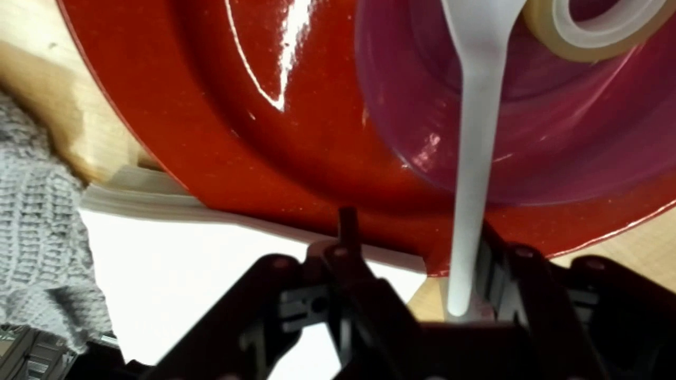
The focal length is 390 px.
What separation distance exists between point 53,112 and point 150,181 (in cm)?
5.8

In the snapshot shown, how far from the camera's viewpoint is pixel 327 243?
0.590 ft

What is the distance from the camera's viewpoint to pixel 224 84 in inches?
6.37

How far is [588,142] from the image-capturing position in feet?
0.531

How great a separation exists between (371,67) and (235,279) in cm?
12.9

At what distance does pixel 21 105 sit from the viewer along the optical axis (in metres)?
0.190

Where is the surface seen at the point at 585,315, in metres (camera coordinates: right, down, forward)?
(0.073, 0.037, 0.115)

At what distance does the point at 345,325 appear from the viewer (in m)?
0.103

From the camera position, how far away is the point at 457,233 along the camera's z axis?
14.5 centimetres

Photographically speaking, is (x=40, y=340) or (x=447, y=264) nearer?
(x=447, y=264)

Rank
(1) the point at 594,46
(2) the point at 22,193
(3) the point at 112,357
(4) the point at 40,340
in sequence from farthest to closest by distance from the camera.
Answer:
(4) the point at 40,340
(3) the point at 112,357
(2) the point at 22,193
(1) the point at 594,46

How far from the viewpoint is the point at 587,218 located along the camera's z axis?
17.3cm

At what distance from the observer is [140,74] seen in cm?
15.1

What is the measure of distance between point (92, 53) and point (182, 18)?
0.036 m

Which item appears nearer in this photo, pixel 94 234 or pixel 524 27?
pixel 524 27

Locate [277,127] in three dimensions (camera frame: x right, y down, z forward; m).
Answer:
(-0.028, -0.028, 0.177)

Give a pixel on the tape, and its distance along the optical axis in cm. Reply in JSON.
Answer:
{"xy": [584, 38], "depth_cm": 13.0}

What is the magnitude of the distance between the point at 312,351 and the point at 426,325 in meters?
0.173

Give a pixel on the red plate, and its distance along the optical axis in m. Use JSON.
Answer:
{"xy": [317, 131], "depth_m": 0.178}
